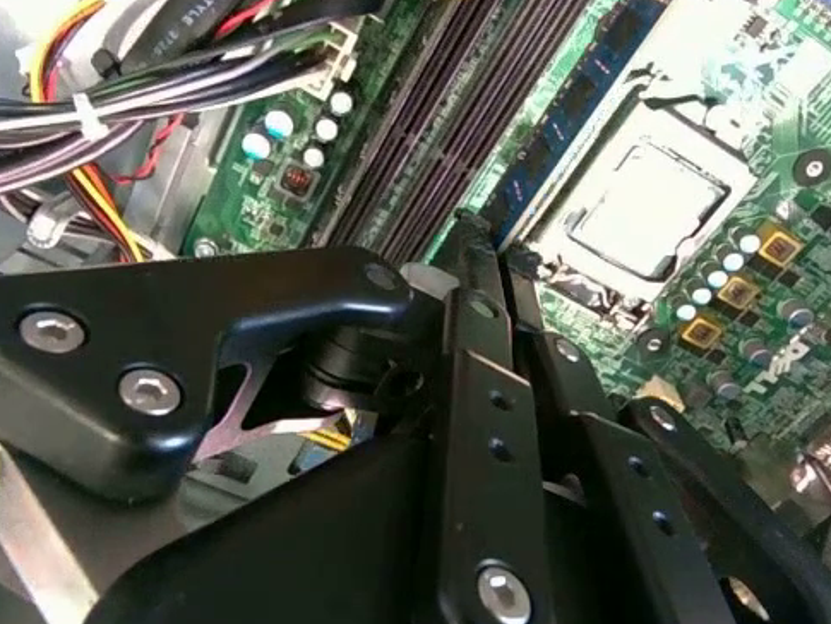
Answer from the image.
> From this photo, how wide is the square processor socket near (657, 189), in cm?
5.4
> camera to the square processor socket near (657, 189) distance pls
In cm, please.
20.0
